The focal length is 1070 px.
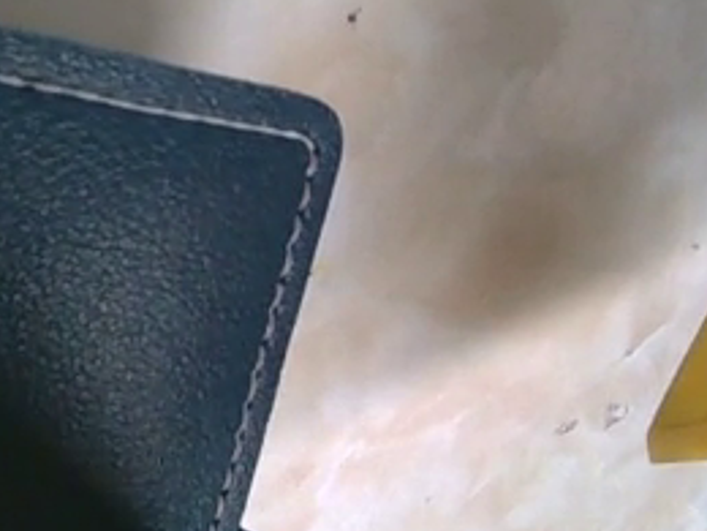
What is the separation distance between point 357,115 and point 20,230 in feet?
0.18

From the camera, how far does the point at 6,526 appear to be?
0.262 ft

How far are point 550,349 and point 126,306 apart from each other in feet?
0.34

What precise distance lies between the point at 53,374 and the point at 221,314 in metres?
0.01

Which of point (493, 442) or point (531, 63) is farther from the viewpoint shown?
point (493, 442)

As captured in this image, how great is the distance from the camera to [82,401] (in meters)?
0.08

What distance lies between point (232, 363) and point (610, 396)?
0.12 meters

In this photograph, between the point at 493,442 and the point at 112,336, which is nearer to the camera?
the point at 112,336

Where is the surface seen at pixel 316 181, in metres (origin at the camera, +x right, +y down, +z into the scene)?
(-0.003, -0.007, 0.090)

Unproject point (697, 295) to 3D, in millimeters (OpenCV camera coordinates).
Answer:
(62, 6, 206)

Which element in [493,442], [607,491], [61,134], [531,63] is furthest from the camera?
[607,491]

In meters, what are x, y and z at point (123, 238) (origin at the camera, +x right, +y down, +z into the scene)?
(-0.017, -0.002, 0.079)

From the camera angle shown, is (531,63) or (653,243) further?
(653,243)

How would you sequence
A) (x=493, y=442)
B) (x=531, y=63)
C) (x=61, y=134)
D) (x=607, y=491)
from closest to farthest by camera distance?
(x=61, y=134)
(x=531, y=63)
(x=493, y=442)
(x=607, y=491)

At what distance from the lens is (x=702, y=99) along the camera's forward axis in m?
0.18

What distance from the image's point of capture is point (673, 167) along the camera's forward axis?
0.18 metres

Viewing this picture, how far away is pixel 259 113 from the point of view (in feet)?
0.28

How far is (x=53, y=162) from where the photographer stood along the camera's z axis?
0.07 m

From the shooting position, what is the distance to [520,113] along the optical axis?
0.14 metres

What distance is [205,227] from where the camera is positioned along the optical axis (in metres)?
0.08

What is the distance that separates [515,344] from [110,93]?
0.338ft

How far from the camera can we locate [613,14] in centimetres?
15.2

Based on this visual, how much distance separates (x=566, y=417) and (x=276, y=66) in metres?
0.10
